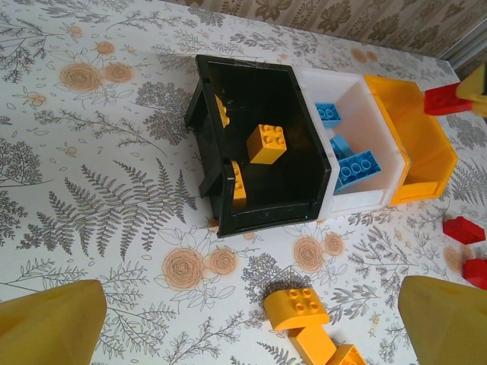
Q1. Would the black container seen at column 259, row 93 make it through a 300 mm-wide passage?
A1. yep

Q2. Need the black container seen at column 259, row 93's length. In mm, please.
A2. 182 mm

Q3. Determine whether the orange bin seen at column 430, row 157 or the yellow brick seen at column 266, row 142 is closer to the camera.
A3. the yellow brick

